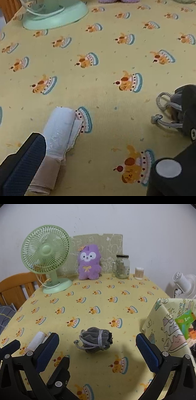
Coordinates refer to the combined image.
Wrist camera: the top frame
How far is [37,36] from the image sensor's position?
36.3 cm

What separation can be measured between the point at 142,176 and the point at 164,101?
96mm

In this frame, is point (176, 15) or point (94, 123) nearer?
point (94, 123)

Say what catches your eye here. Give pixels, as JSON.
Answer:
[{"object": "pouch", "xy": [177, 109]}]

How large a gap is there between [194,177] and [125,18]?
39.2 centimetres

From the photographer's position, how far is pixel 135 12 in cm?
40.0

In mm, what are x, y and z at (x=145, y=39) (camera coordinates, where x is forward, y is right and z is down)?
(309, 83, -103)

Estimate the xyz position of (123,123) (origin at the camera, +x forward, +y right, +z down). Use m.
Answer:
(0.195, 0.027, 0.027)

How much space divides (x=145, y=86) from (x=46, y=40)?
21.9cm

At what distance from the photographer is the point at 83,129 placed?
0.20 meters

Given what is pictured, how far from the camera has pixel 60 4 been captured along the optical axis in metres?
0.43

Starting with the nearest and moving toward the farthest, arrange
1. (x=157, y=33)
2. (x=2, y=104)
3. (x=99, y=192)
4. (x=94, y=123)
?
(x=99, y=192) < (x=94, y=123) < (x=2, y=104) < (x=157, y=33)

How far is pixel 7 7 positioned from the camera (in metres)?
0.53

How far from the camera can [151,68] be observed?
25.3 cm

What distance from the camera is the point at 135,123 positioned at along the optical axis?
0.632ft

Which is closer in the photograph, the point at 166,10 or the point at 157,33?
the point at 157,33

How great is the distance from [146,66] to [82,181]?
0.18 m

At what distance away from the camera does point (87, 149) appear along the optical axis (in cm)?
17.9
